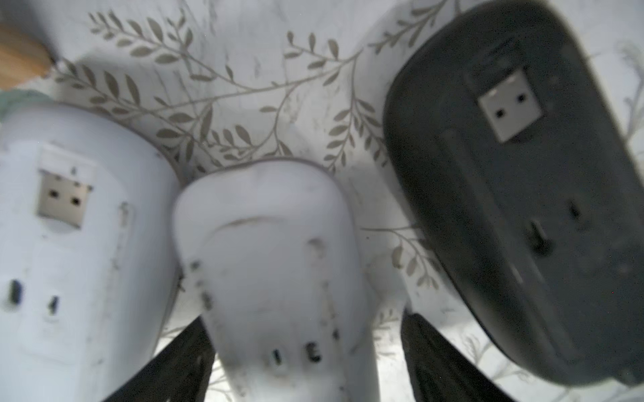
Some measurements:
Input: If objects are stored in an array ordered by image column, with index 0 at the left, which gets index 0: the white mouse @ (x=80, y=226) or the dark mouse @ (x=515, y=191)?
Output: the white mouse
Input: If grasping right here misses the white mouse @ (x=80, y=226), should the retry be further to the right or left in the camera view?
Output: left
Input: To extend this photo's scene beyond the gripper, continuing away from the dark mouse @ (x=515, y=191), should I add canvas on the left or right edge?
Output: left
